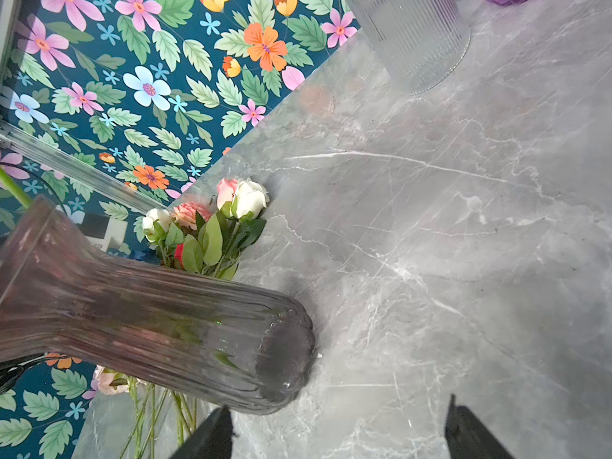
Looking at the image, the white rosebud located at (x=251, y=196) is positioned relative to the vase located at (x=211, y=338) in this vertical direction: up.
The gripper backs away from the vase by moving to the right.
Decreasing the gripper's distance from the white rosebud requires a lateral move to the left.
